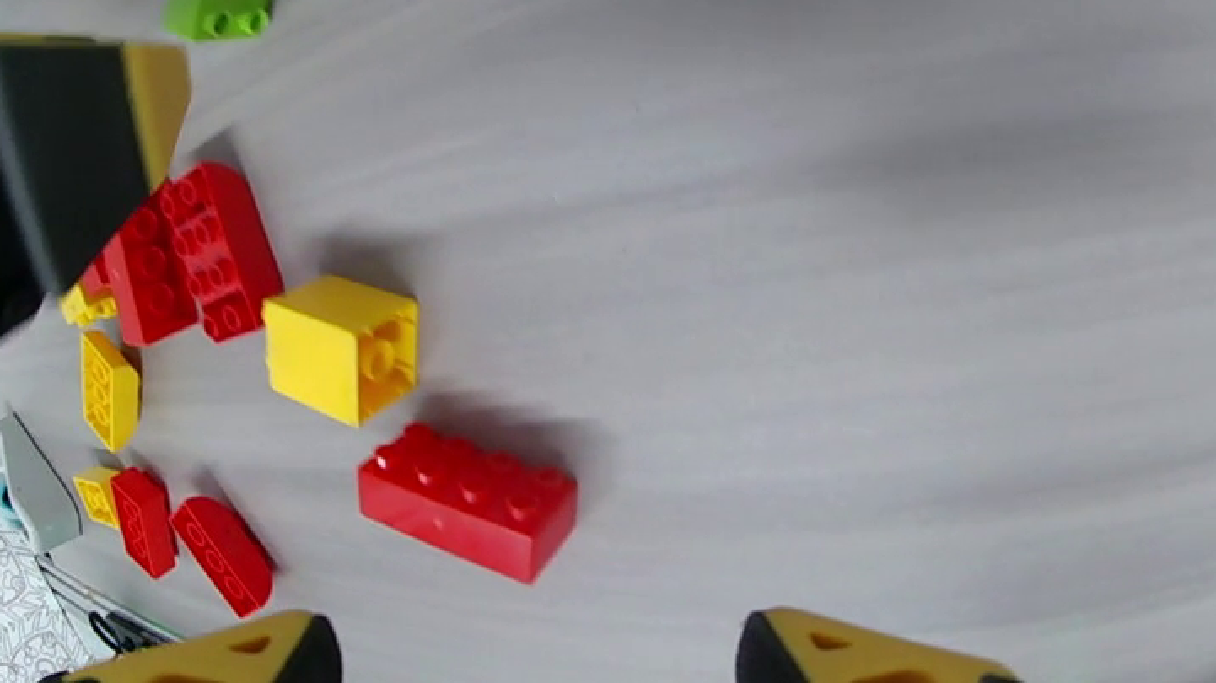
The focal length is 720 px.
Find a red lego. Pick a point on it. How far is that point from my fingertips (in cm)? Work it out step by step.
Where the fingertips would meet: pixel (564, 651), depth ≈ 9.0 cm
Red lego: pixel (496, 510), depth ≈ 19.9 cm
Forward = object depth - fingertip depth = 19.9 - 9.0 = 10.9 cm
Right of the fingertips ≈ -1.7 cm
Down from the fingertips ≈ 1.2 cm
Straight-line distance = sqrt(forward^2 + right^2 + down^2) = sqrt(10.9^2 + (-1.7)^2 + 1.2^2) = 11.1 cm
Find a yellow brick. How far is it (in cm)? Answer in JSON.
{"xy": [93, 481], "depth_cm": 35.6}
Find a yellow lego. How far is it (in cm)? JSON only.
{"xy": [341, 339], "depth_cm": 19.8}
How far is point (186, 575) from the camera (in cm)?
37.6
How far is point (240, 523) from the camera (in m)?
0.32
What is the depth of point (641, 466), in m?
0.20
